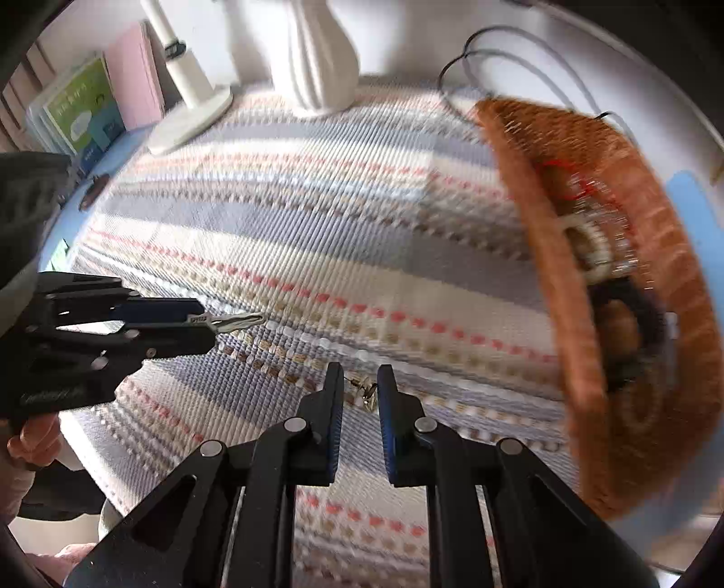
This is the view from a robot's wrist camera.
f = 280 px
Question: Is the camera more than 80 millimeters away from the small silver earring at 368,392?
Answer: yes

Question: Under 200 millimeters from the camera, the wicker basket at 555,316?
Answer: yes

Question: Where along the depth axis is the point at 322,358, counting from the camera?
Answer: approximately 171 millimeters

